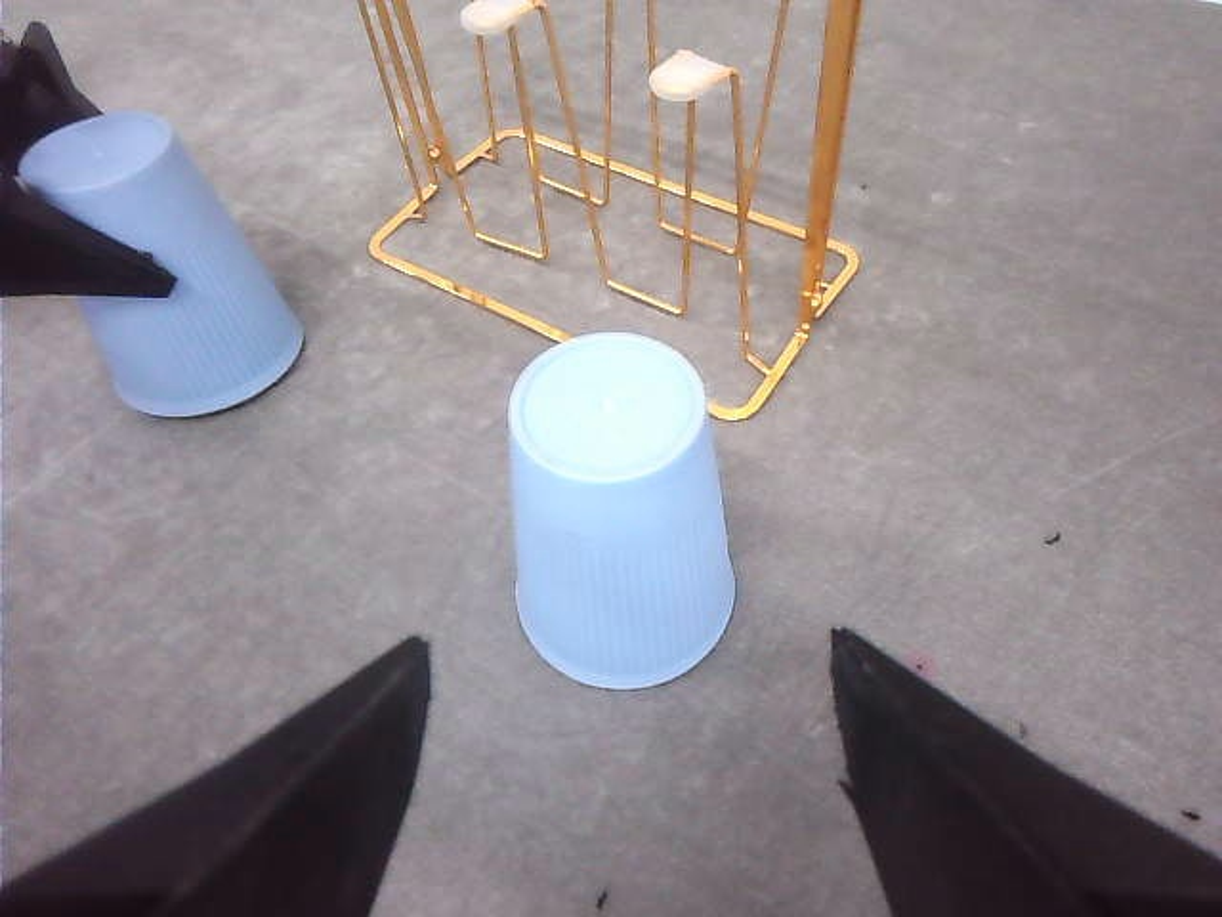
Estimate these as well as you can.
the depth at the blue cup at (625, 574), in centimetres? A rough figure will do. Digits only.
26

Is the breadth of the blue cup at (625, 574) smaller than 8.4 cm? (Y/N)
Y

